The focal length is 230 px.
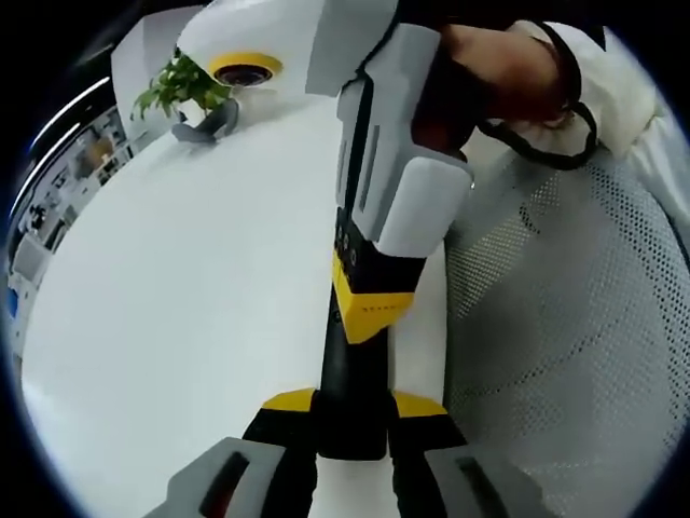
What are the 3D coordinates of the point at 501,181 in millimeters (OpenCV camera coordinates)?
(123, -81, 153)

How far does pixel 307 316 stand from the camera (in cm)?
15.3

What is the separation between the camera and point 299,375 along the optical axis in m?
0.130

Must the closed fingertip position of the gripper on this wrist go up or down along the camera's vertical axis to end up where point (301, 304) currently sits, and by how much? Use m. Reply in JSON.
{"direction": "up", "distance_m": 0.030}

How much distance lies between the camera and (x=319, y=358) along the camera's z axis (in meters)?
0.137

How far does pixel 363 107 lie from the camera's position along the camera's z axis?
73mm

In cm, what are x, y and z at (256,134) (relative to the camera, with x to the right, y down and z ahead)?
(-20.7, -29.3, 36.9)

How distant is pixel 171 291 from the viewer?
6.24 inches

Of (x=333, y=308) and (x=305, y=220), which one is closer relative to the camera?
(x=333, y=308)

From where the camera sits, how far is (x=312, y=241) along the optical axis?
19.3cm

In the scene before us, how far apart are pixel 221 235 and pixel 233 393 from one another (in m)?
0.151

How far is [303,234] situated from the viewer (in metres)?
0.198

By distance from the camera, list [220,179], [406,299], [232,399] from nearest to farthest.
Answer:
[406,299] < [232,399] < [220,179]

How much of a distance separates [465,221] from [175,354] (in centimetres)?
27.1

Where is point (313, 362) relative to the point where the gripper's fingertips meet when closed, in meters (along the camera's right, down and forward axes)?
(-0.025, 0.003, 0.011)

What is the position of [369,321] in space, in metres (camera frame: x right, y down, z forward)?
(0.006, 0.020, 0.102)

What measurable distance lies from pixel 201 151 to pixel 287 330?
46.0 centimetres

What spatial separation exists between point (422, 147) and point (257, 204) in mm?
222

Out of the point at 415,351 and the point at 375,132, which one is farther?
the point at 415,351

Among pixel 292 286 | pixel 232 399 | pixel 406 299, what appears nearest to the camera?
pixel 406 299

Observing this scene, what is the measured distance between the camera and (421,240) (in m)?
0.067

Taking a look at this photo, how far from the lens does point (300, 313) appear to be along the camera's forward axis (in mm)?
155

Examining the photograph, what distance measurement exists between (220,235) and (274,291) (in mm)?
98

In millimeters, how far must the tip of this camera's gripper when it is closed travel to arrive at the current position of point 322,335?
32

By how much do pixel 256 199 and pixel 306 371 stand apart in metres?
0.196

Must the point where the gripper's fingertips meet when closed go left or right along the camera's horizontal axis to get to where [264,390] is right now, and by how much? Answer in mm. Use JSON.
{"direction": "left", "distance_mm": 55}

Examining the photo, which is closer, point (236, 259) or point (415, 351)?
point (415, 351)
